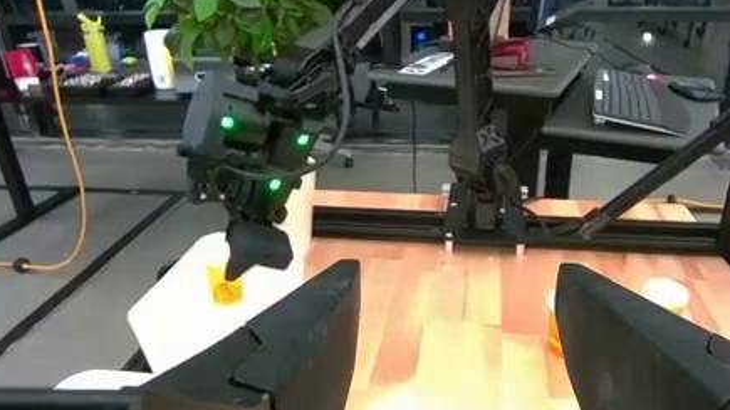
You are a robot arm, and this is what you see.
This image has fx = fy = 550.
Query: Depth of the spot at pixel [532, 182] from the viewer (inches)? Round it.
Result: The depth is 47 in.
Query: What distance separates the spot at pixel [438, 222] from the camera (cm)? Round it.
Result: Looks like 86 cm.
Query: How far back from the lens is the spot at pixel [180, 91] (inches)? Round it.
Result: Close to 80 in.
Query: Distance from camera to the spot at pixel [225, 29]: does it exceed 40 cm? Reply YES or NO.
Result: YES.
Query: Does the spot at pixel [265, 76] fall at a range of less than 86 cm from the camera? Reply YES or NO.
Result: YES.
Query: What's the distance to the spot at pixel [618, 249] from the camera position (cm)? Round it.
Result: 78 cm, roughly.
